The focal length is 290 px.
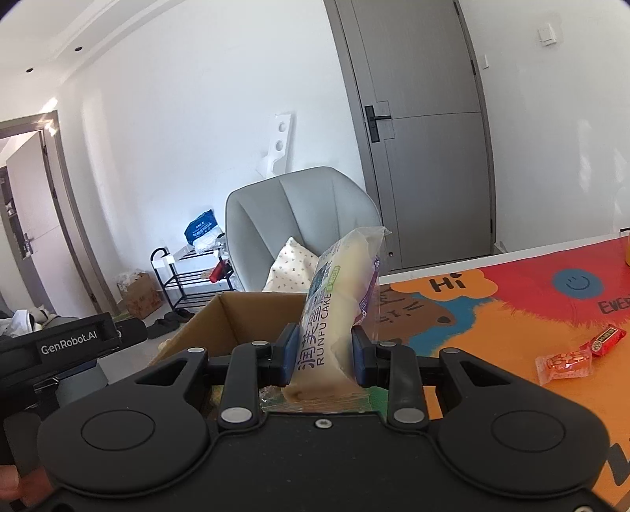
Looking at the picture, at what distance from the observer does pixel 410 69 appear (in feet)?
4.801

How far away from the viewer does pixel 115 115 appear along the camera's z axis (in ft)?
5.573

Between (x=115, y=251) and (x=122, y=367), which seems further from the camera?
(x=115, y=251)

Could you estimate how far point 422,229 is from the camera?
6.160ft

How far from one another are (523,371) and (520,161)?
147.6 cm

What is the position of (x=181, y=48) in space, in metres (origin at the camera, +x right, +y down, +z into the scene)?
(-0.997, -1.482, 1.482)

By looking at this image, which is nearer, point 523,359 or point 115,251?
point 523,359

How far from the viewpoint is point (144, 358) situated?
1.593 m

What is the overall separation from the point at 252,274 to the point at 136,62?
211.9cm

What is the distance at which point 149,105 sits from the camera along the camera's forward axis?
1665mm

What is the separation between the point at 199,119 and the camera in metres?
1.704

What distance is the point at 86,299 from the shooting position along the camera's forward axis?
2.127 m

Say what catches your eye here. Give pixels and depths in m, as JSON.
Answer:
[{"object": "open cardboard box", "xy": [221, 315], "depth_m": 0.311}, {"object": "wrapped Runfu cake", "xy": [339, 299], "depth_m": 0.129}, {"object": "colourful mat", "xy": [512, 315], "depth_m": 0.314}]

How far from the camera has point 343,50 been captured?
1451 millimetres

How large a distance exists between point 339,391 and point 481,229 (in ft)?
6.739

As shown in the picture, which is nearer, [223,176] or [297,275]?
[297,275]

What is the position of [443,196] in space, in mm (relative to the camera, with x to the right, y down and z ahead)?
(778, -408, 1769)

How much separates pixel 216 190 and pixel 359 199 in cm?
136.6
